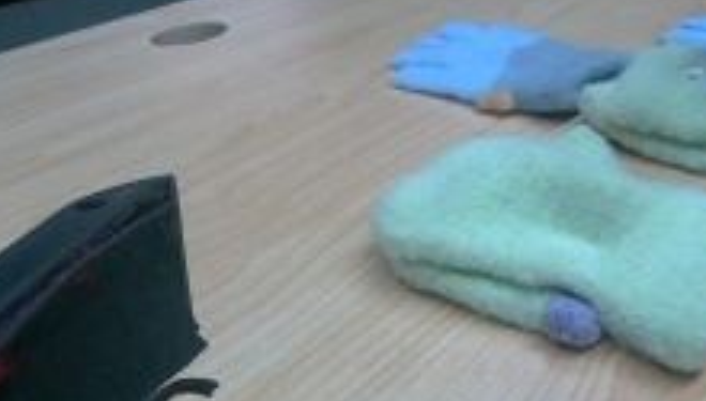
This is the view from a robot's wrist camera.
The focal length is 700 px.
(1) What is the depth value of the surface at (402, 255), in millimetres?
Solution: 206 millimetres
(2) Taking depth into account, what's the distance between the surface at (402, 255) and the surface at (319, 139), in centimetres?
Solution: 12.3 centimetres
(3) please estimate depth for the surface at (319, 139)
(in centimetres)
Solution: 31.7 centimetres
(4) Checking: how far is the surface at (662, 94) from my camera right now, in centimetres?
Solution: 25.4 centimetres
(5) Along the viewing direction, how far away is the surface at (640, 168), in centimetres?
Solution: 25.5 centimetres
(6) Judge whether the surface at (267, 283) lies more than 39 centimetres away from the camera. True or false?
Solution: false
